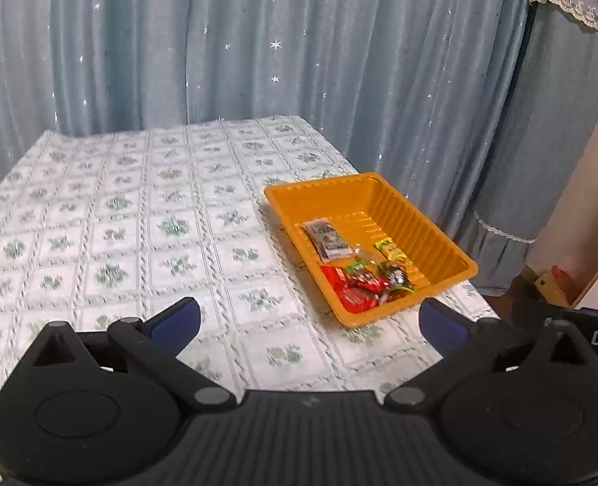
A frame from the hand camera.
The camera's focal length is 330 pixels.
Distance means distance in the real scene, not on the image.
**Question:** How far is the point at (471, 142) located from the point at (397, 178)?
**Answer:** Approximately 0.378 meters.

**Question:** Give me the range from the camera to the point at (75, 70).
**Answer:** Approximately 0.657 meters.

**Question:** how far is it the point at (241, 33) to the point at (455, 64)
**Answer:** Approximately 0.844 meters.

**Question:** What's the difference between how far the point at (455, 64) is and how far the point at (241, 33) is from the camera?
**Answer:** Approximately 0.287 meters.

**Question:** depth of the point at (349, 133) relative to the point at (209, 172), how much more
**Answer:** Approximately 0.493 meters.

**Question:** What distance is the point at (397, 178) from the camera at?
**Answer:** Approximately 1.417 meters.

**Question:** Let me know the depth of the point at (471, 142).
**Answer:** Approximately 1.284 meters.

